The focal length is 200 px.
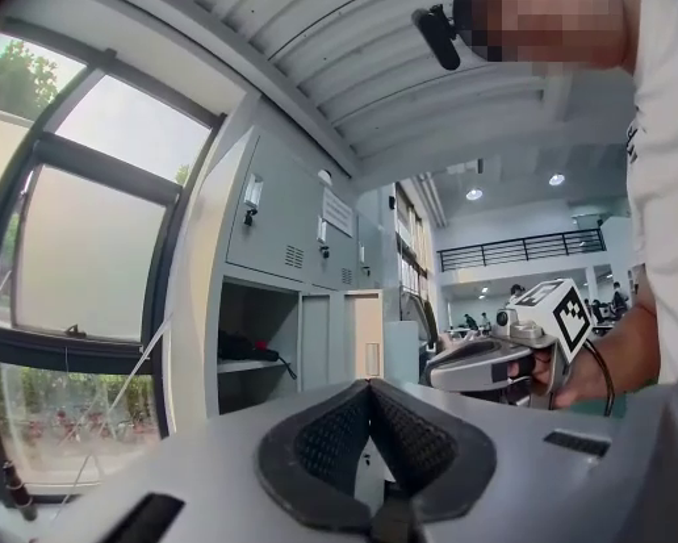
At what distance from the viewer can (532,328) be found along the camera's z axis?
0.481 feet

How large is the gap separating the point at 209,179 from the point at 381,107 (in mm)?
1447

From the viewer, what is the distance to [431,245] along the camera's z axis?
531.6cm

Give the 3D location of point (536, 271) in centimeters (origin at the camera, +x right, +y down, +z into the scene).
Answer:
(527.5, -9.7, 384.9)

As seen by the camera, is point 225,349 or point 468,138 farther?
point 468,138

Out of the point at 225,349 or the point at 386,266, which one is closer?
the point at 225,349

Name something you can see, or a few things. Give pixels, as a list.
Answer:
- ribbed ceiling (322, 46)

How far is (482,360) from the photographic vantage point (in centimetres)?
14.7

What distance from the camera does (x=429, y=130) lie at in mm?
1467

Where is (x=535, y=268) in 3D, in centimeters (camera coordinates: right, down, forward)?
(524.6, -16.8, 387.5)

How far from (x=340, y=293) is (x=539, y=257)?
6295 mm

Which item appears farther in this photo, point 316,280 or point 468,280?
point 468,280

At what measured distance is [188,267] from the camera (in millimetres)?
570

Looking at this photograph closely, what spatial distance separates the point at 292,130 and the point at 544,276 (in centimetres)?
635.3

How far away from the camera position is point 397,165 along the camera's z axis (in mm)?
1655

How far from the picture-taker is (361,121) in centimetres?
151.8

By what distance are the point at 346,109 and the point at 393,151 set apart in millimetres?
586

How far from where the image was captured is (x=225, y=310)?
0.773 m
